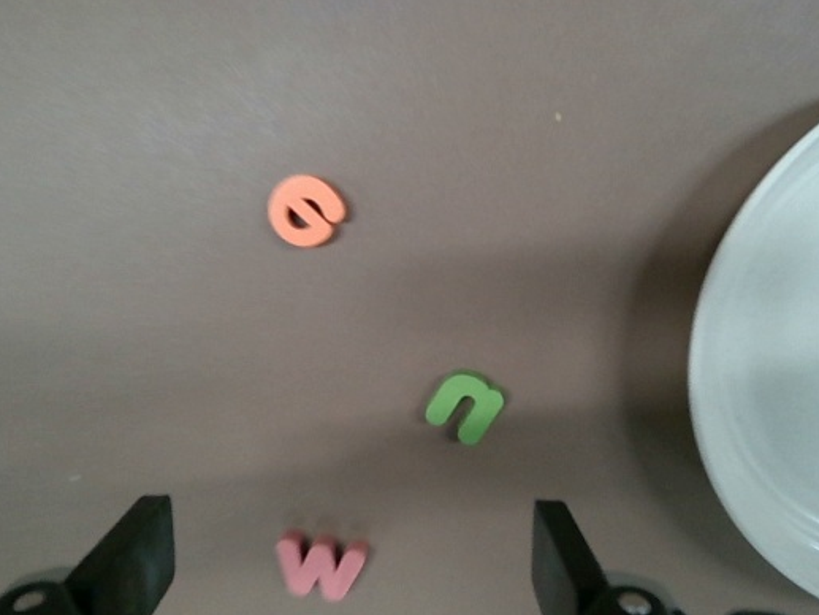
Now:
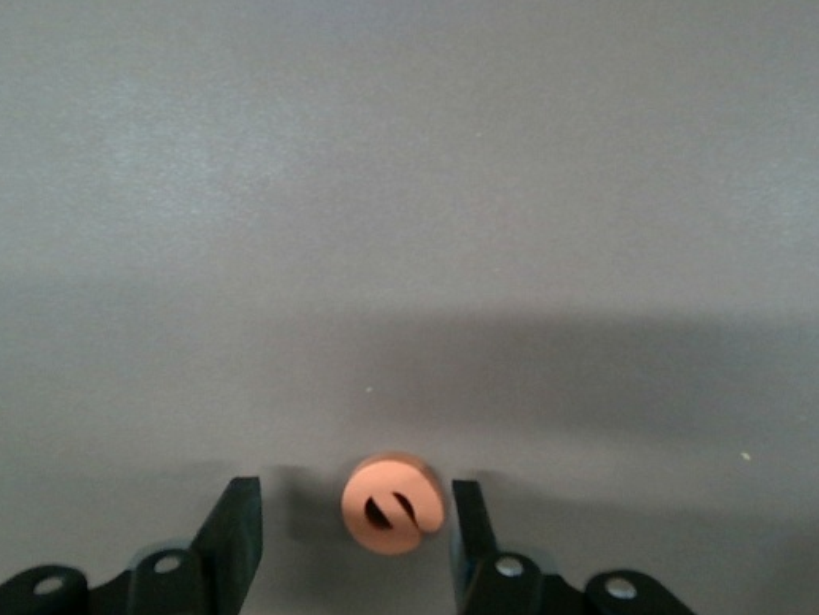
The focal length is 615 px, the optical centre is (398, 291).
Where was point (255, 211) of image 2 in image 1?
[161, 22]
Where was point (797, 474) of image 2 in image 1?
[597, 123]
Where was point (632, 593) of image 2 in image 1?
on the gripper
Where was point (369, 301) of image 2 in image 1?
[258, 69]
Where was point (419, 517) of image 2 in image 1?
[325, 211]
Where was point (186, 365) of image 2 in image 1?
[141, 150]
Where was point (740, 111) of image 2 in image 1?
out of view
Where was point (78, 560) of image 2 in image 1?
[102, 314]
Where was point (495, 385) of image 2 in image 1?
[362, 109]
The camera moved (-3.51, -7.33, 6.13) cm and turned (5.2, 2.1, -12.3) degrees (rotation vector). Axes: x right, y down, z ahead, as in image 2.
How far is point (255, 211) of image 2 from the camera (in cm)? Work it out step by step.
Match in image 1: (161, 22)
Lens distortion: small
With the camera's turn undone = (161, 22) rotated by (-5.2, -2.1, 12.3) degrees = (200, 38)
Disparity in y = 38 - 211 = -173 px
Pixels from centre = 38 - 291 = -253 px
Depth = (focal length * move down - pixels from centre * move ahead) / disparity = (615 * (-7.33) - (-253) * 6.13) / (-173) = (-4507.95 - (-1550.89)) / (-173) = -2957.06 / (-173) = 17.1 cm
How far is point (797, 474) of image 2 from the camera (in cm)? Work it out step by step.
Match in image 1: (597, 123)
Lens distortion: small
With the camera's turn undone = (597, 123) rotated by (-5.2, -2.1, 12.3) degrees = (594, 225)
Disparity in y = 225 - 474 = -249 px
Pixels from centre = 225 - 291 = -66 px
Depth = (focal length * move down - pixels from centre * move ahead) / disparity = (615 * (-7.33) - (-66) * 6.13) / (-249) = (-4507.95 - (-404.58)) / (-249) = -4103.37 / (-249) = 16.5 cm
